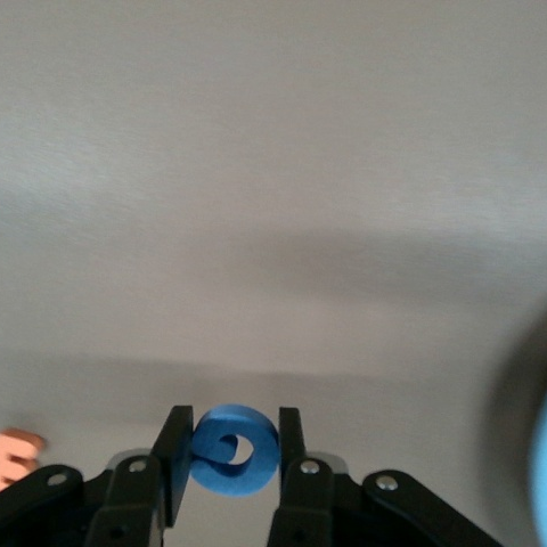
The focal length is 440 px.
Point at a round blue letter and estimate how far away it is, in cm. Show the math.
Position in the image: (231, 452)
Opposite edges: (234, 405), (234, 496)
Span in the image = 496 - 405 = 91 px
Real span: about 3.2 cm
Depth = focal length * real span / span in the image = 440 * 3.2 / 91 = 15.5 cm
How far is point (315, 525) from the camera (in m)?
0.088
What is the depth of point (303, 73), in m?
0.194
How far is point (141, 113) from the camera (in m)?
0.193
